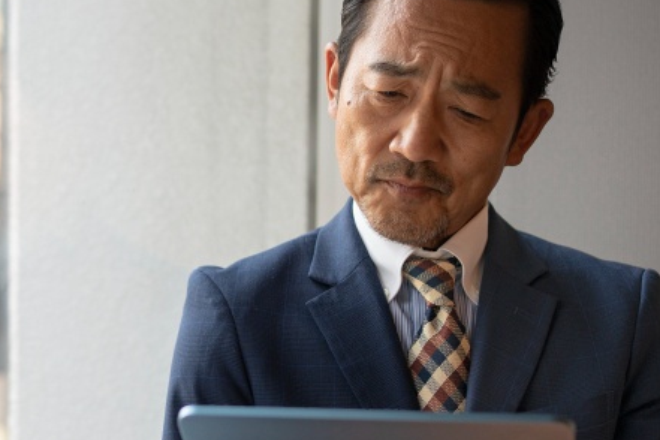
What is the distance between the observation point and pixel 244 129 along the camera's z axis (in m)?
2.42

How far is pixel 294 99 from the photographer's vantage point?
2.44 metres

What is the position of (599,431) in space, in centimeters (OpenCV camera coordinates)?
(27, 21, 127)

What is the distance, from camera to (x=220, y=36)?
7.88ft

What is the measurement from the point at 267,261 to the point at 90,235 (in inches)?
42.6

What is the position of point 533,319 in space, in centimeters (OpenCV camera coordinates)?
(21, 10, 129)

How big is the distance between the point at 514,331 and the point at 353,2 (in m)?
0.39

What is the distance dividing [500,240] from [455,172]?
0.12m

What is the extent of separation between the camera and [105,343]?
2.33 m

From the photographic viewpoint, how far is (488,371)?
125 cm

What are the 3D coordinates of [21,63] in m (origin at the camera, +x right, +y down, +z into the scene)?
(-0.59, -0.30, 2.32)

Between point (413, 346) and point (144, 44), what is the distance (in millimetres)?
1241

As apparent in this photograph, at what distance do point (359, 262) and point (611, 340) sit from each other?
27 cm

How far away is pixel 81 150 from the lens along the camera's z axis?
232 cm

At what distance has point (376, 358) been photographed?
1.25 metres

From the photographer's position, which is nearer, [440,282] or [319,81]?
[440,282]

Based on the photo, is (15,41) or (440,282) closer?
(440,282)

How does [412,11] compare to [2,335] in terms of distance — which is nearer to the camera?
[412,11]

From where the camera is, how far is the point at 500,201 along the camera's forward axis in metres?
2.40

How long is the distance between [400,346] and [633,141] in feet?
4.06

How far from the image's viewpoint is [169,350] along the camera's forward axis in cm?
233
